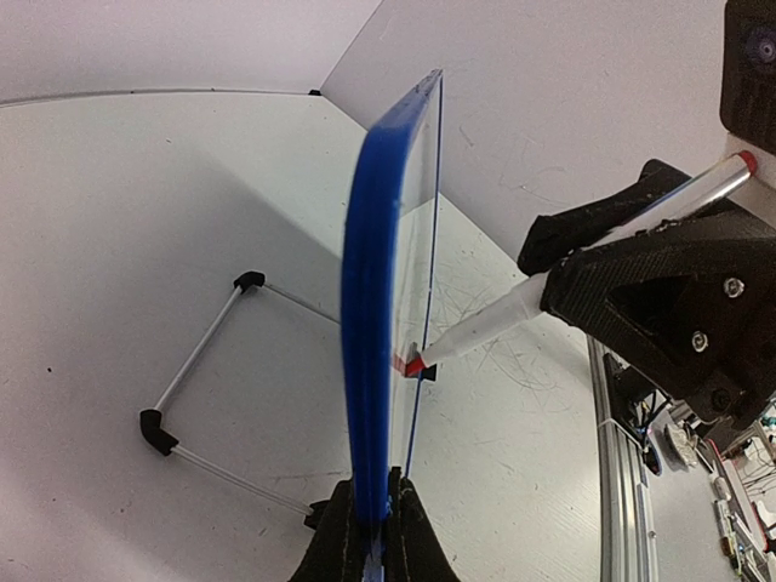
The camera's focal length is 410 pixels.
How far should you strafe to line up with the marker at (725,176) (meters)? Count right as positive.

+0.109

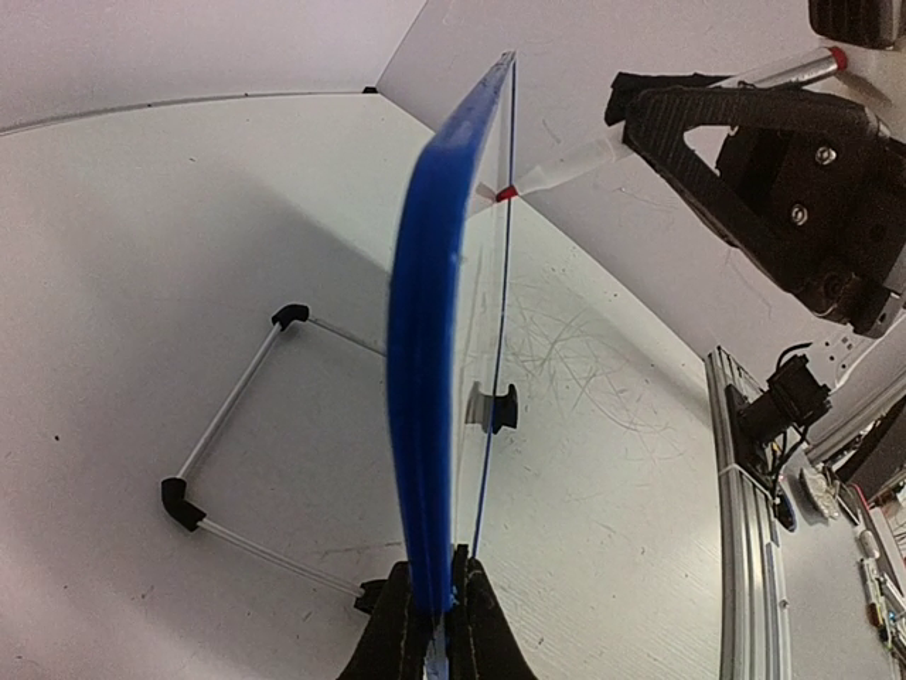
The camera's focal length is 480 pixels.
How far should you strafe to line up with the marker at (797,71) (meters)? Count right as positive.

+0.112

